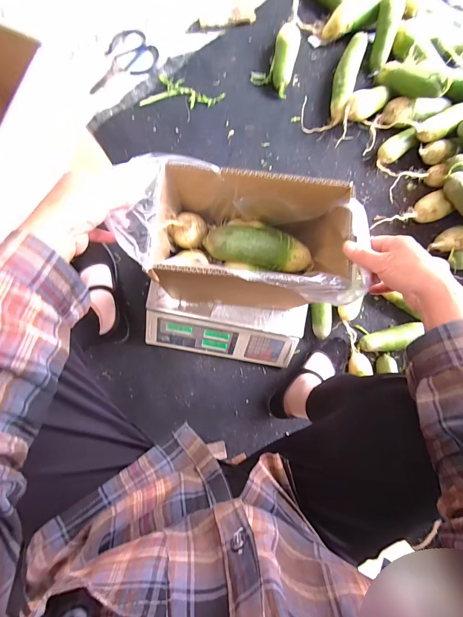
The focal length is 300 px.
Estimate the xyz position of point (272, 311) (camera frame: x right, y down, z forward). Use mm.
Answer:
(87, 7, 639)

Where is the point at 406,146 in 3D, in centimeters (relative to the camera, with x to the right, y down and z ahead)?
(44.5, -41.1, 76.4)

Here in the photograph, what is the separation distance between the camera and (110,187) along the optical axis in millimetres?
345

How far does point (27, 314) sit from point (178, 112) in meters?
0.72

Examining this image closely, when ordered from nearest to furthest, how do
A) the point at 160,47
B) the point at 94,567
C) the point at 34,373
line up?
1. the point at 94,567
2. the point at 34,373
3. the point at 160,47

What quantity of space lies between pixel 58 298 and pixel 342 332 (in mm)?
638

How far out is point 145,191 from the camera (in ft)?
1.23

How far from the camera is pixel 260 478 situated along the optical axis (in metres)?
0.35

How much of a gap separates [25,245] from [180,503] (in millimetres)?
300

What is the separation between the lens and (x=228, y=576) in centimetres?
20.9

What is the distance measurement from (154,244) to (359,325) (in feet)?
1.89

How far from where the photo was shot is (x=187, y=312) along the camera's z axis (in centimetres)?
62.4

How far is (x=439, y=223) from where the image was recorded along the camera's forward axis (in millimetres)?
781

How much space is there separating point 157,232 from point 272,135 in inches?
22.39

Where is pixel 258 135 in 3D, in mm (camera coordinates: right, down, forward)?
(69, -448, 782)

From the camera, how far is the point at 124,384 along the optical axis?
2.308 ft

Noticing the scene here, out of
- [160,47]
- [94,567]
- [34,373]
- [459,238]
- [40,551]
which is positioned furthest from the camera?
[160,47]

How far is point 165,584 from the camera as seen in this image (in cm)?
19.8

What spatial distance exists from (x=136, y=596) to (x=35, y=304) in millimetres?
229

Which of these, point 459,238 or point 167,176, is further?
point 459,238

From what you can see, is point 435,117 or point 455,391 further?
point 435,117

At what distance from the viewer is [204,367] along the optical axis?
0.72m

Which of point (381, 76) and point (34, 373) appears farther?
point (381, 76)
